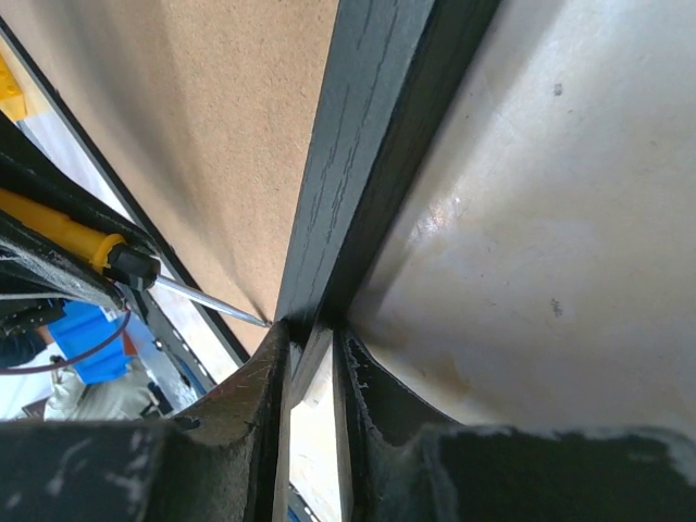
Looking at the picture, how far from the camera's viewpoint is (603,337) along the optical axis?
75 mm

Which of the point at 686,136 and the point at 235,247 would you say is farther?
the point at 235,247

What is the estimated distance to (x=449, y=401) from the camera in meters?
0.120

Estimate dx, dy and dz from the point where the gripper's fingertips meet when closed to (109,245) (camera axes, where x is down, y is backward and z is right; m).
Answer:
(-0.027, -0.018, -0.077)

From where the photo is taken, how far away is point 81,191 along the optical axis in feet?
0.548

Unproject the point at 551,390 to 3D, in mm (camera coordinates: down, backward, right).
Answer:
(24, -89, 38)

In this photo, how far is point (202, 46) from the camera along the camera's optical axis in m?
0.128

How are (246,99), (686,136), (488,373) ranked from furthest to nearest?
(246,99) > (488,373) > (686,136)

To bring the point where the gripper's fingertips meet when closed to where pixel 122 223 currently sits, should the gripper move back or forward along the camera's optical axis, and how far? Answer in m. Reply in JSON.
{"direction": "forward", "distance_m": 0.025}

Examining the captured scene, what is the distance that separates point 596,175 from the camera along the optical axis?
0.063 meters

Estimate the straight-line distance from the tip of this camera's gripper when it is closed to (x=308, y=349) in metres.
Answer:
0.008

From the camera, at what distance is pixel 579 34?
0.185 feet

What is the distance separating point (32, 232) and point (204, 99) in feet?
0.245

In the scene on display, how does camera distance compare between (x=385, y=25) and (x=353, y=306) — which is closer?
(x=385, y=25)

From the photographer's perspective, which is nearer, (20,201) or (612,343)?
(612,343)

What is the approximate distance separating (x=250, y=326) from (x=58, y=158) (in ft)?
1.365

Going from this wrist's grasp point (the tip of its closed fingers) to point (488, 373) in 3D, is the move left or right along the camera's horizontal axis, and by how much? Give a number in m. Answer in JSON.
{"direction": "right", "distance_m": 0.040}

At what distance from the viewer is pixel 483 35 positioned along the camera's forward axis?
2.59 inches

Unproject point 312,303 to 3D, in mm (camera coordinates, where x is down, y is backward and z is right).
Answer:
(12, -127, -10)

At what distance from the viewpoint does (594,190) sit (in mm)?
65

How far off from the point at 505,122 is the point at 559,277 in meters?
0.026

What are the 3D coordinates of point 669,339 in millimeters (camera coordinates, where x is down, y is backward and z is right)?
(11, -67, 45)

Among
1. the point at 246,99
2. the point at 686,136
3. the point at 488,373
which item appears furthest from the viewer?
the point at 246,99

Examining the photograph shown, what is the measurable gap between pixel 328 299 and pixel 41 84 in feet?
1.069

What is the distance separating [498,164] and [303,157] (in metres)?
0.054

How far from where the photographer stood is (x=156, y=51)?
0.508 feet
